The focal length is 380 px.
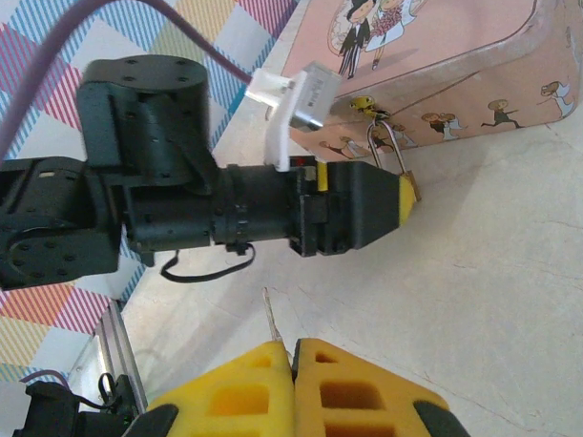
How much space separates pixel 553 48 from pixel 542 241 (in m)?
0.114

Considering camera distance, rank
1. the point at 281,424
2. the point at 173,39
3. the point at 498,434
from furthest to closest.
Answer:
the point at 173,39, the point at 498,434, the point at 281,424

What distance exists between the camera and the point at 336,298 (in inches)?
13.07

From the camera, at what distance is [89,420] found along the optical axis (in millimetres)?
433

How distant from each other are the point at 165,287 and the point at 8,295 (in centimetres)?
30.1

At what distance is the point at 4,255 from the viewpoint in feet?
0.683

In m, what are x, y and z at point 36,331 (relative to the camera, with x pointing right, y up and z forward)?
(-0.472, -0.210, 0.681)

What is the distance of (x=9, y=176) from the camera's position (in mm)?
225

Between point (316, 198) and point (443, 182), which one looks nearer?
point (316, 198)

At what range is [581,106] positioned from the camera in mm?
250

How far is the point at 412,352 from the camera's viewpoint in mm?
262

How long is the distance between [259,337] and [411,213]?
0.196 m

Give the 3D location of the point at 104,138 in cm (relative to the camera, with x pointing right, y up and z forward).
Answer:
(-9.9, 4.2, 19.7)

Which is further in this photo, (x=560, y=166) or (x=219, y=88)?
(x=219, y=88)

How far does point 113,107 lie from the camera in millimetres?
190

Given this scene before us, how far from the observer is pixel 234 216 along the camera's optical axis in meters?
0.241

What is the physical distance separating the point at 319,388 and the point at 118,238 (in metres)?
0.196

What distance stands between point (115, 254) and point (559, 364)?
260mm

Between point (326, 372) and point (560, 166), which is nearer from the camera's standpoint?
point (326, 372)

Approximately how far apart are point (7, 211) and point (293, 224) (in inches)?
6.50

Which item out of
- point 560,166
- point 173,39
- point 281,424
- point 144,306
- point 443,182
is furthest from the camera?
point 173,39

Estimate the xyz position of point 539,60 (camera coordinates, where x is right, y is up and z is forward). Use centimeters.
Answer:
(14.6, 9.3, 22.1)

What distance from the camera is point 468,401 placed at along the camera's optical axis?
225mm
